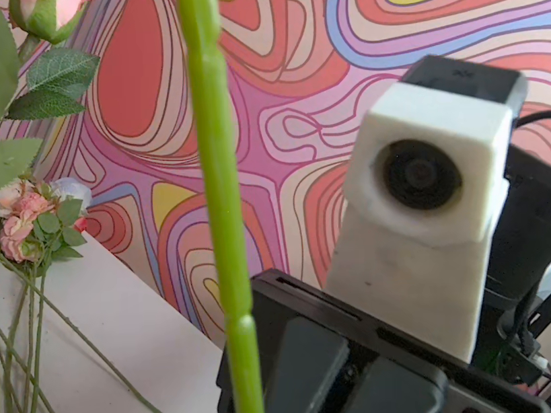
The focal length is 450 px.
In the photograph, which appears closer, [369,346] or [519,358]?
[369,346]

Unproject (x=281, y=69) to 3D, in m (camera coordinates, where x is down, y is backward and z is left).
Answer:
(-0.221, -0.784, -0.005)

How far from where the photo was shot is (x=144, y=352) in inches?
26.78

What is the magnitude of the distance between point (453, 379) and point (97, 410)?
1.699 ft

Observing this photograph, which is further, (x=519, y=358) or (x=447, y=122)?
(x=519, y=358)

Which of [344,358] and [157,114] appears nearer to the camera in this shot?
[344,358]

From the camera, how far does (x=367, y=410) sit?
4.99 inches

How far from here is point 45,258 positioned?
67.9 centimetres

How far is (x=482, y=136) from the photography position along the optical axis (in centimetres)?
11.4

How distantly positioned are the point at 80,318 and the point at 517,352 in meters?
0.583

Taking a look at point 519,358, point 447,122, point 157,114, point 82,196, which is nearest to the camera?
point 447,122

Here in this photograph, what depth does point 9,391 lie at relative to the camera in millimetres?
484

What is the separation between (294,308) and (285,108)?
2.178 feet

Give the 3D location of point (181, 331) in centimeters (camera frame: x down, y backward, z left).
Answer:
(20.5, -78.4, 16.9)

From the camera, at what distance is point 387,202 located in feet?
0.444

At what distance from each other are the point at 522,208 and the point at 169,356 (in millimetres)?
620

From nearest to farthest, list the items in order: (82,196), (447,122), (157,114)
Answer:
(447,122), (82,196), (157,114)

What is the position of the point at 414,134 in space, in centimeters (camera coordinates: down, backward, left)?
(-1.7, -12.1, -3.4)

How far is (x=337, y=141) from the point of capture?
77.6 centimetres

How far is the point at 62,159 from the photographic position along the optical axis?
0.929 m

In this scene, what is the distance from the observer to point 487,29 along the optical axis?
0.705 metres

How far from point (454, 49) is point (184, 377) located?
2.036 ft

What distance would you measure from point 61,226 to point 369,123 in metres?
0.710
